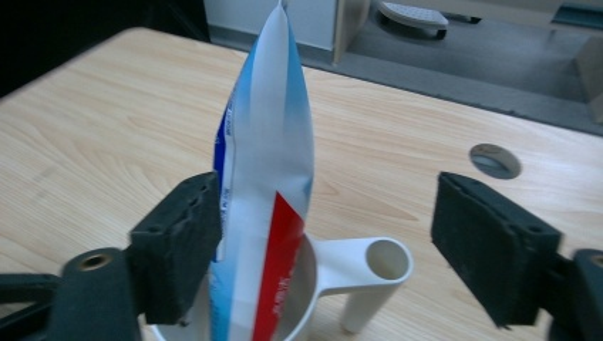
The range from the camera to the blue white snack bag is 117mm.
